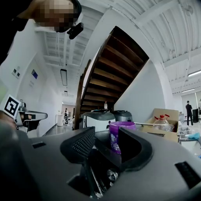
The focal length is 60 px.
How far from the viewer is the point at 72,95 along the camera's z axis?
14.931ft

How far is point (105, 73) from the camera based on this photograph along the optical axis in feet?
4.428

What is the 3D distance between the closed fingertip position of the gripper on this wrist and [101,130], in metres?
0.817

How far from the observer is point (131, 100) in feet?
5.394

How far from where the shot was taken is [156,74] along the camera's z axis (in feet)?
3.457

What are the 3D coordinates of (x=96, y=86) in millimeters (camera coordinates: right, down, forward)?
(-107, -388, 1625)

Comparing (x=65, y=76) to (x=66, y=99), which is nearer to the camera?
(x=65, y=76)

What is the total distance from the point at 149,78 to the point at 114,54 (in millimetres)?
1083

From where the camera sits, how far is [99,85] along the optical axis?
4.965 feet

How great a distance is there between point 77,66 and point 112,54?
1075 mm

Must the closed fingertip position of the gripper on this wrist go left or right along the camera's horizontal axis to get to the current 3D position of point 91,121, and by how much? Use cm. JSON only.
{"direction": "left", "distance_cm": 13.5}

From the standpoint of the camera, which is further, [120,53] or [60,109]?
[60,109]

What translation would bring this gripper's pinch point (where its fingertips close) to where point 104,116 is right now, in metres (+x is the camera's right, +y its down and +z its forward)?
(0.052, 0.193, 0.800)

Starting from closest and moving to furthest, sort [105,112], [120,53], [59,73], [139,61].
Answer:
[105,112], [120,53], [139,61], [59,73]

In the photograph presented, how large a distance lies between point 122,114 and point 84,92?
111.5 centimetres

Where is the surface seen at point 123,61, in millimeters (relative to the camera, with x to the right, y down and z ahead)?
(515, -920, 1172)

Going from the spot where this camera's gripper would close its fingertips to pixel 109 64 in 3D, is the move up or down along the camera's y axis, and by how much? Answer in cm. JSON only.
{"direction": "up", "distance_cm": 84.5}

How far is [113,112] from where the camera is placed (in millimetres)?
1455

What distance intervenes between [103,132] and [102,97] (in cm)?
147.2

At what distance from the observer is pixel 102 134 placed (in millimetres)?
563

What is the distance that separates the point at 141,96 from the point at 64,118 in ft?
18.440

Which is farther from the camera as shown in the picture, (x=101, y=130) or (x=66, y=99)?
(x=66, y=99)

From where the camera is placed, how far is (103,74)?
1.327 metres

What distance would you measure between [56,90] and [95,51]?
135.51 inches

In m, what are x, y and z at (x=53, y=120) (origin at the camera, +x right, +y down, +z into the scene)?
(-2.892, 1.241, 3.097)

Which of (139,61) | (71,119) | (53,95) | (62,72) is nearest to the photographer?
(139,61)

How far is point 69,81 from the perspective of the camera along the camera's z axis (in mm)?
2793
